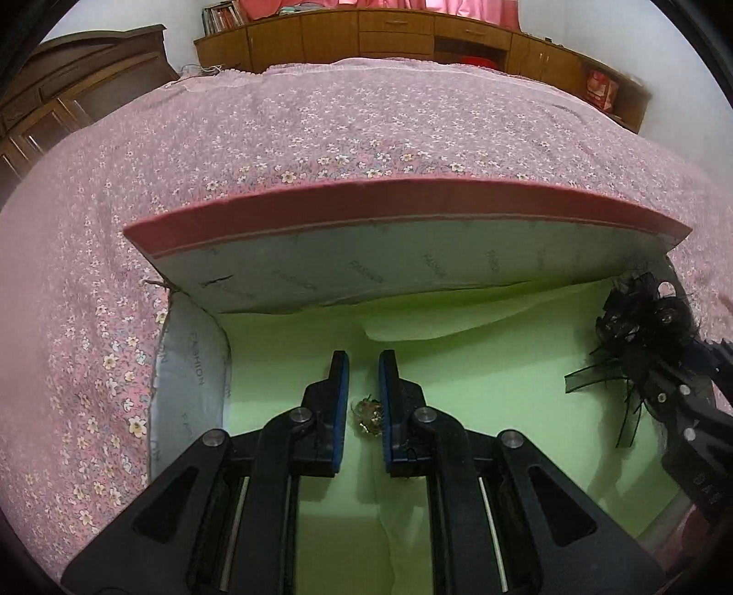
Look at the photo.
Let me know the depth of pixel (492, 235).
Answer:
0.081m
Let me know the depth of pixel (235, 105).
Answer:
0.285m
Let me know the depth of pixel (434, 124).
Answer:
0.238m
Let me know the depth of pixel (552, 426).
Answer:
0.094m
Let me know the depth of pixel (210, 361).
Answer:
0.101m
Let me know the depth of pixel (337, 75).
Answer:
0.353m
